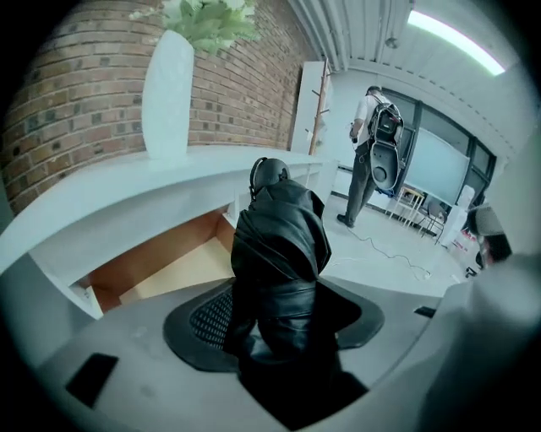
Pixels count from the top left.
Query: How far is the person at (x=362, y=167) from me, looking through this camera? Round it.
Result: 114 centimeters from the camera.
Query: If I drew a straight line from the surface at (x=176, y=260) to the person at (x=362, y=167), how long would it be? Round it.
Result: approx 158 centimeters
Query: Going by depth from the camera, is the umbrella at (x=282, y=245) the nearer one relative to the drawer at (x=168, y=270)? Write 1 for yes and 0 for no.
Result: 1
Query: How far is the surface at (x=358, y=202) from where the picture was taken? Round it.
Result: The depth is 133 centimeters.
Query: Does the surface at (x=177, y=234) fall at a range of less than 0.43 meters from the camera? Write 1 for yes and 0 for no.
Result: 1
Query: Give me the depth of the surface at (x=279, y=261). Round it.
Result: The depth is 8 centimeters.
